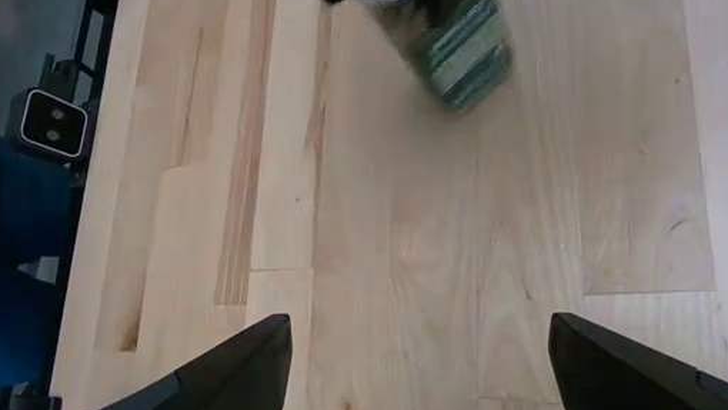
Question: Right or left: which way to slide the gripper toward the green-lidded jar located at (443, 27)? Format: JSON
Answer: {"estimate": "right"}

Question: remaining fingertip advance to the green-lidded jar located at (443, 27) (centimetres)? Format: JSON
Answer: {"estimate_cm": 9.9}

